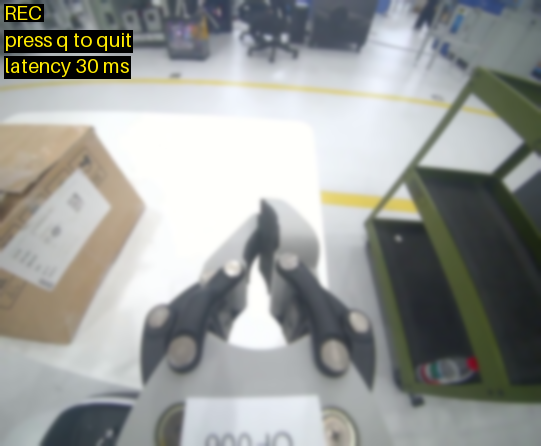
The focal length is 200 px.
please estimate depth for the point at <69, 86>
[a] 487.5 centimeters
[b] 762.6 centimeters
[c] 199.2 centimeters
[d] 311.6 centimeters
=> c
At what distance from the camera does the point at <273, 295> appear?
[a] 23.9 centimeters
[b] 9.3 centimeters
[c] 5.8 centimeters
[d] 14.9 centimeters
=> b
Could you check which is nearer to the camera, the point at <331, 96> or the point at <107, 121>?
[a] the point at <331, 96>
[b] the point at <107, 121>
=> b
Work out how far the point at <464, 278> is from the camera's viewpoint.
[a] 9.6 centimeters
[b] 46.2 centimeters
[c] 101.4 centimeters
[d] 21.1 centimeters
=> b
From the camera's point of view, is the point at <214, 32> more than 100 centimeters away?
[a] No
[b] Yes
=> b
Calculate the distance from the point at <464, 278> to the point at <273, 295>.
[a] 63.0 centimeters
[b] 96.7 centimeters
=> a
